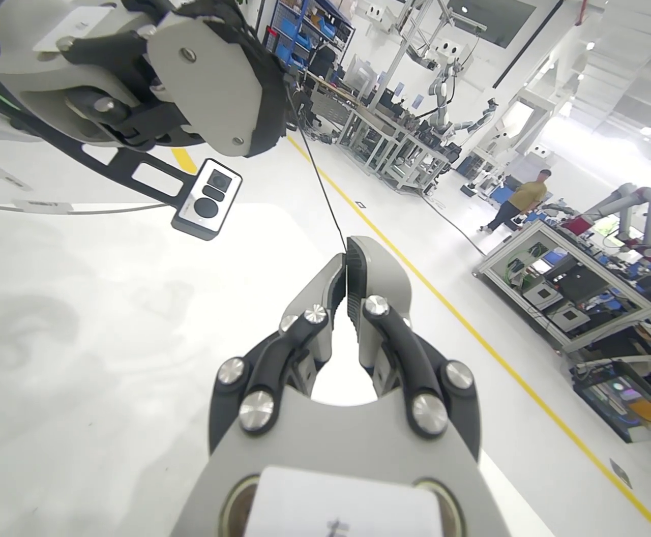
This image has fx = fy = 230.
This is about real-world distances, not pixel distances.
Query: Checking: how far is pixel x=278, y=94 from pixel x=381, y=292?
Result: 0.1 metres
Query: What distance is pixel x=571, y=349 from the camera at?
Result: 2.4 metres
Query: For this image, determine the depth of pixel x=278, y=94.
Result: 0.1 metres
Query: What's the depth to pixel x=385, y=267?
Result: 0.1 metres
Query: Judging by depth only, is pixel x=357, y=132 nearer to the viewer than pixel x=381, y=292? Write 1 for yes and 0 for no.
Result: 0
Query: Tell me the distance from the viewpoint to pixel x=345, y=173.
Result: 3.3 metres
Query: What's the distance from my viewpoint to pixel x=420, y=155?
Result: 3.7 metres
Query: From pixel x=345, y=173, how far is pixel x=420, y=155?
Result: 1.4 metres
